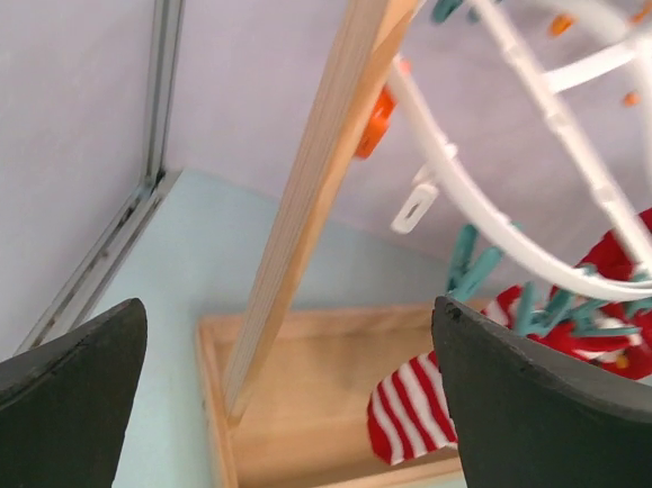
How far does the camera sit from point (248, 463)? The camera is 54.4 centimeters from point (248, 463).
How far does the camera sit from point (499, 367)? The camera is 10.2 centimeters from point (499, 367).
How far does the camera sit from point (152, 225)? The camera is 73.1 centimeters from point (152, 225).
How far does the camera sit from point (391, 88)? The camera is 30.2 centimeters from point (391, 88).
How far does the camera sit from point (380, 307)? The camera is 71.2 centimeters from point (380, 307).
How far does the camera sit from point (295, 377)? The camera is 63.6 centimeters from point (295, 377).
